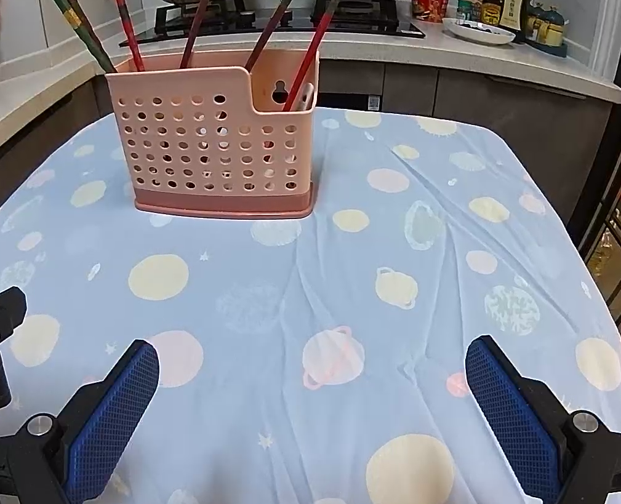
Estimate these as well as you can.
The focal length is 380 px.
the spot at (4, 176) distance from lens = 51 cm
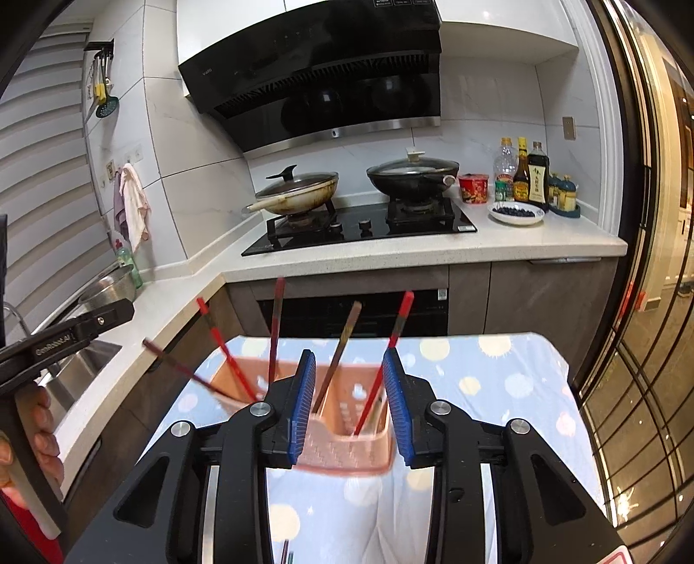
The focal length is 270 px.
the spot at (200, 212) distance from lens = 86 cm
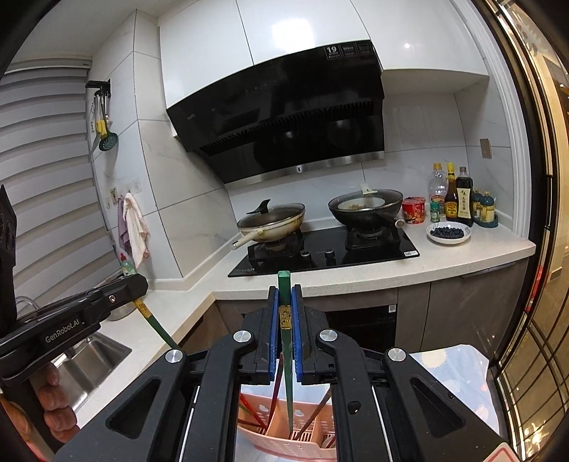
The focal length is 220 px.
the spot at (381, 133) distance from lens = 87 cm
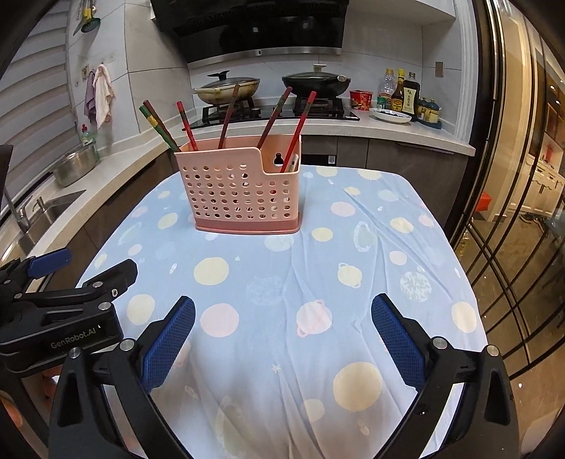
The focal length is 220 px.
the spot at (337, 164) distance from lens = 80 cm
